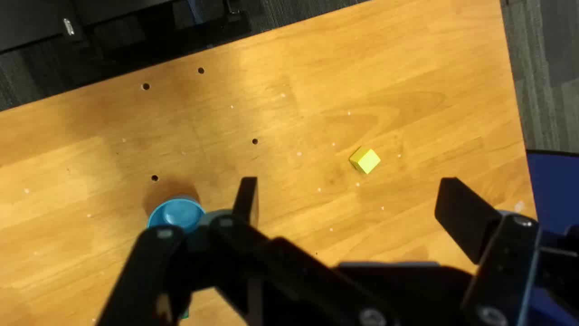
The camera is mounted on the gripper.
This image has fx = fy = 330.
From the camera's viewpoint, the closer of the spot at (297, 267) and the spot at (128, 186) is the spot at (297, 267).
Out of the yellow block at (366, 159) and the spot at (533, 135), the one further from the camera is the spot at (533, 135).
In the comparison between the spot at (187, 32) and the spot at (411, 113), the closer to the camera is the spot at (411, 113).
Measured in 3D, the distance from the spot at (411, 113) to the yellow block at (366, 159) is 12.8 centimeters.
Going straight from the spot at (566, 26) to the spot at (297, 267) covers 221.8 centimeters.
The depth of the spot at (197, 200) is 51.5 centimeters.
The Euclidean distance from the spot at (128, 186) to the spot at (187, 32) measures 85.8 centimeters.
The actual distance between the spot at (533, 135) and the spot at (197, 200) is close to 182.4 centimeters.
